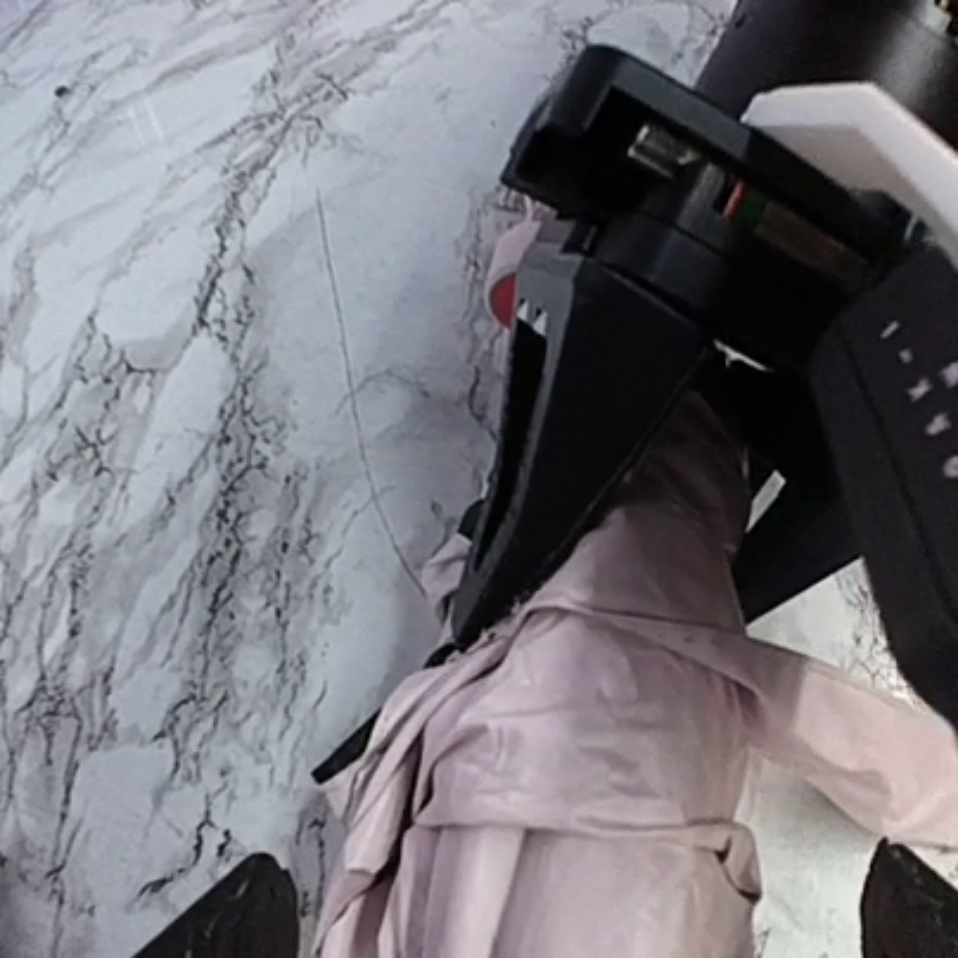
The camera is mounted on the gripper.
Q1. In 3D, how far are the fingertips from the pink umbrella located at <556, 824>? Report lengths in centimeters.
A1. 1.2

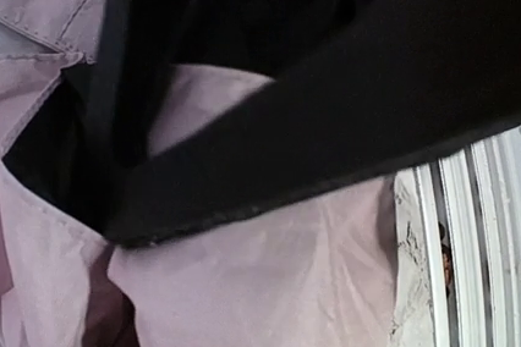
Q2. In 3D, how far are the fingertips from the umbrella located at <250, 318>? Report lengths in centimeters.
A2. 4.8

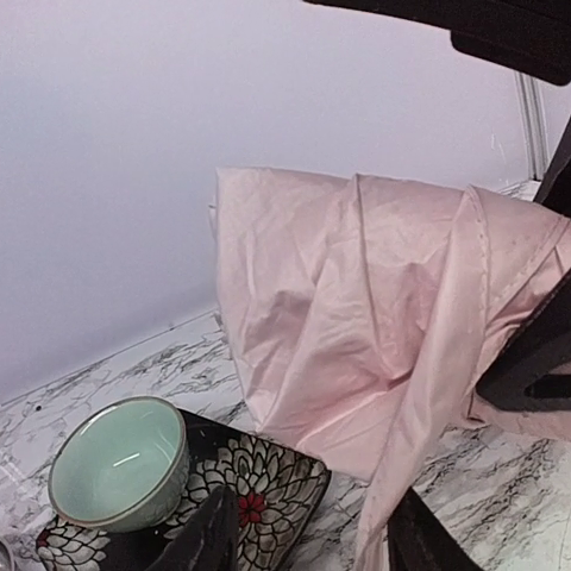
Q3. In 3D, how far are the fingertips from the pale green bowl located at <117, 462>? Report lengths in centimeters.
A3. 25.7

